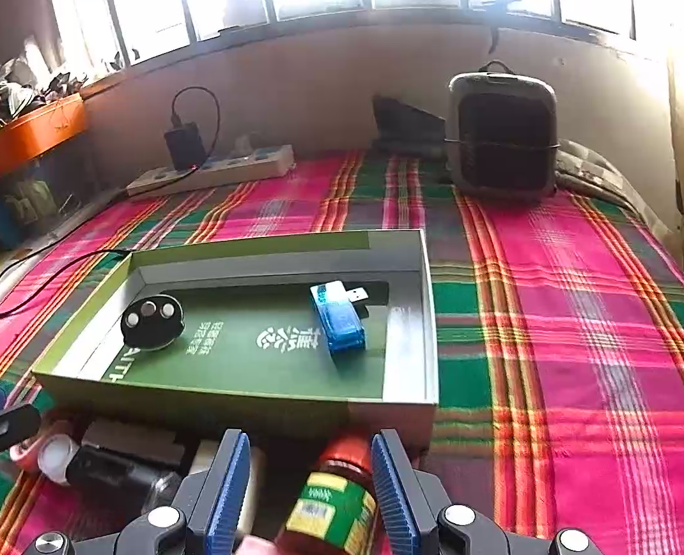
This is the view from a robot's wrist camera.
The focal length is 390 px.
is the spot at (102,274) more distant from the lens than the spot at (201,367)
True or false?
True.
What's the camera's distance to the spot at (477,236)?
0.329 meters.
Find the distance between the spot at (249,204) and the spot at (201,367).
0.253 meters.
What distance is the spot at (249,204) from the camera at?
0.438 meters.
